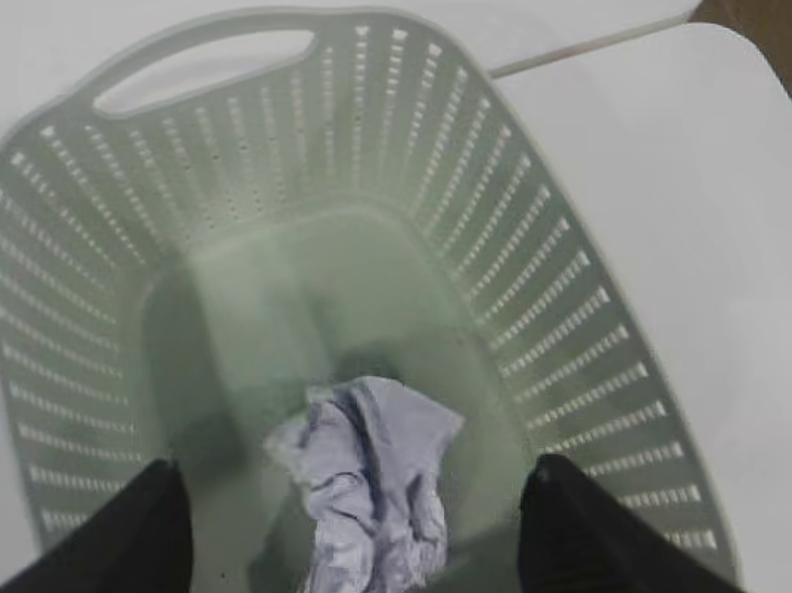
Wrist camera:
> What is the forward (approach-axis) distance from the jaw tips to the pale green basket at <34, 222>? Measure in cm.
about 11 cm
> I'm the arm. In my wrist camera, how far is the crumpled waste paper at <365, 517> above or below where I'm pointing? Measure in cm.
down 6 cm
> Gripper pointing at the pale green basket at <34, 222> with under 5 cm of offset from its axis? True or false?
false
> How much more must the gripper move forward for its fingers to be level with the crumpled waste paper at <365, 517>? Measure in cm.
about 7 cm
